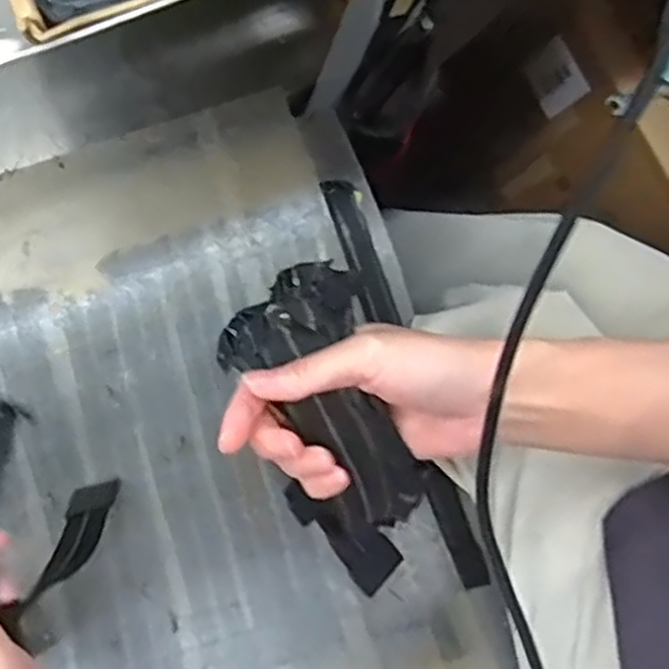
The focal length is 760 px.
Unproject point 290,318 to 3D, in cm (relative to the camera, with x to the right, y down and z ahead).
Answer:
(-2.3, -0.9, 37.4)

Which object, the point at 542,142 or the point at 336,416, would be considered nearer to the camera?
the point at 336,416

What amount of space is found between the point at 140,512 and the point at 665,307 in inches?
15.33

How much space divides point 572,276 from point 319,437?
0.943 ft

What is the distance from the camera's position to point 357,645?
1.813ft

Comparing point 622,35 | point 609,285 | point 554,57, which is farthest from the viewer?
point 554,57

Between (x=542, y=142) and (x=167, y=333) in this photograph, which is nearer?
(x=167, y=333)

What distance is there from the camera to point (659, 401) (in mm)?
390

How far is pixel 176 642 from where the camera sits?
0.541 meters

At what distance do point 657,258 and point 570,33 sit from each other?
0.774 feet

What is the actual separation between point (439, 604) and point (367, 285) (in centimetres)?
21.5

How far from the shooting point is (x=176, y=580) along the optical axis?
21.54 inches

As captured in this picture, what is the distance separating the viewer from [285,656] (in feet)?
1.793

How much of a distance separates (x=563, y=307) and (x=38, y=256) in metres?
0.355

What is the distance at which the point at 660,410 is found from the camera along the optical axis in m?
0.390

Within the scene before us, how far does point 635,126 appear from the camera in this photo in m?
0.702

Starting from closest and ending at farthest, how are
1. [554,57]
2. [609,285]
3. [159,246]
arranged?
[159,246], [609,285], [554,57]

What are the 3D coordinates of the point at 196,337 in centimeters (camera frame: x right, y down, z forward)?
(-9.8, 0.1, 53.9)

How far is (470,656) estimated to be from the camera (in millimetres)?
564

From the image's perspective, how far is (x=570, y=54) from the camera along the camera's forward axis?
2.363ft

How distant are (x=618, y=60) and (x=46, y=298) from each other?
0.525 meters

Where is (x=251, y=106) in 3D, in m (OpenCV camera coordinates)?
(-0.062, -0.171, 0.555)

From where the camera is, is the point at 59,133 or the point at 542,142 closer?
the point at 59,133
